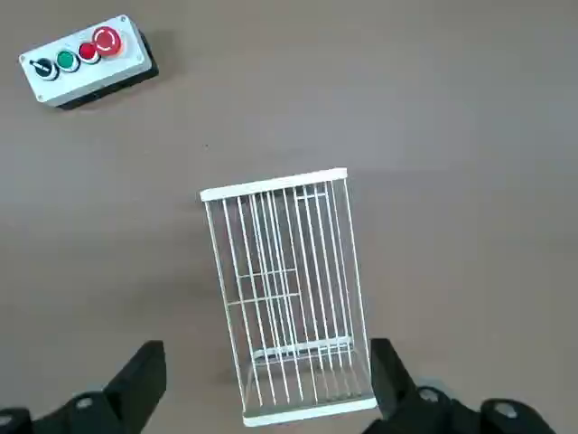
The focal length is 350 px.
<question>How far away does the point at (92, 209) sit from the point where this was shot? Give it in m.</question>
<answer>0.591 m.</answer>
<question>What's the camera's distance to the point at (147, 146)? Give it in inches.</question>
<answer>22.9 in.</answer>
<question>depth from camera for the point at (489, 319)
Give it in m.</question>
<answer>0.619 m.</answer>
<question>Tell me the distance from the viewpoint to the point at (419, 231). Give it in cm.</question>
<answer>60.0 cm.</answer>
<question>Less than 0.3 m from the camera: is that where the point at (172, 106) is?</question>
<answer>No.</answer>
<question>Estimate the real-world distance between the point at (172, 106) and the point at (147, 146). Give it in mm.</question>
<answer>79 mm.</answer>
